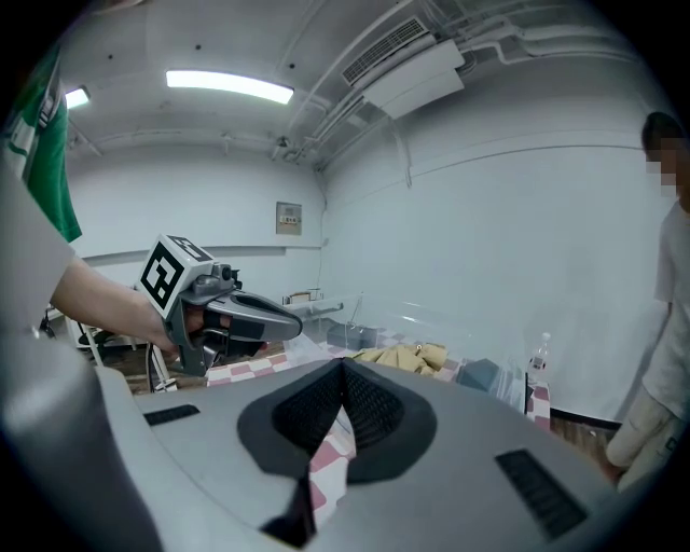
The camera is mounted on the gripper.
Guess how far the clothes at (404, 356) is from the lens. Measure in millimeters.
391
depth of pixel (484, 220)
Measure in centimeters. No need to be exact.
106
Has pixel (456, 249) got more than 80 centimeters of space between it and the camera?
Yes
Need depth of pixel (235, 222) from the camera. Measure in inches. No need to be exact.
84
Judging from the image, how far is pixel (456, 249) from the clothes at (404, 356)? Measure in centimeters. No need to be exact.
132
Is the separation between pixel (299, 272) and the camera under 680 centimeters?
Yes
